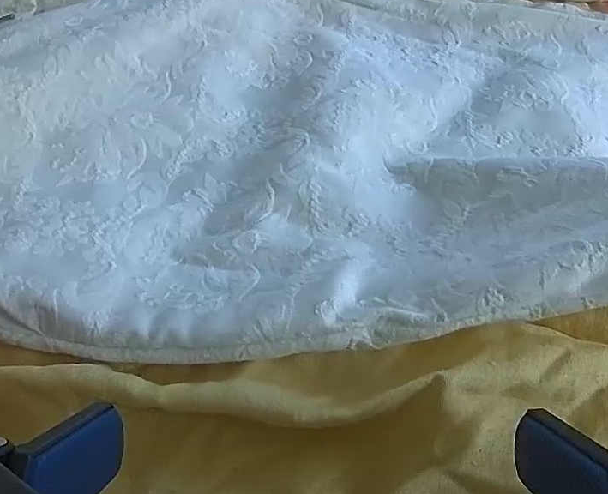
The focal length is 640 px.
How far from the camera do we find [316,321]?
0.175m

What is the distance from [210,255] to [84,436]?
0.100 m

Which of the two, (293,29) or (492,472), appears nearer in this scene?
(492,472)

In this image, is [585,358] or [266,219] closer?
[585,358]

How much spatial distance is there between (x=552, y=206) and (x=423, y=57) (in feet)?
0.382

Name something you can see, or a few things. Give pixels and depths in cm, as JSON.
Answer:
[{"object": "yellow bedspread", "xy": [334, 458], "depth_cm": 16.4}]

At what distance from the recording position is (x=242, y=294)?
19.0 centimetres

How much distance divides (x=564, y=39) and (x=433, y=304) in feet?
0.611

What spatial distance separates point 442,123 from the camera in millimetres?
251

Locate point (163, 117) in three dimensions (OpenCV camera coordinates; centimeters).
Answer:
(-5.8, -5.3, 25.6)

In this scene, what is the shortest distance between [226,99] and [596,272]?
0.168 m

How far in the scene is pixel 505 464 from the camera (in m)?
0.157

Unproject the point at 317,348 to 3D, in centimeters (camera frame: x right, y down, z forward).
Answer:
(0.4, 2.8, 17.4)

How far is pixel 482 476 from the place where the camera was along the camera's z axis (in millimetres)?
157

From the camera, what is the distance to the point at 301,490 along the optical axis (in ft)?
0.530

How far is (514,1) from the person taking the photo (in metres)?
0.302

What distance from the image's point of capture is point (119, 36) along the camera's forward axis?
0.882 feet

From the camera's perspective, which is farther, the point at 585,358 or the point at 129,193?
the point at 129,193
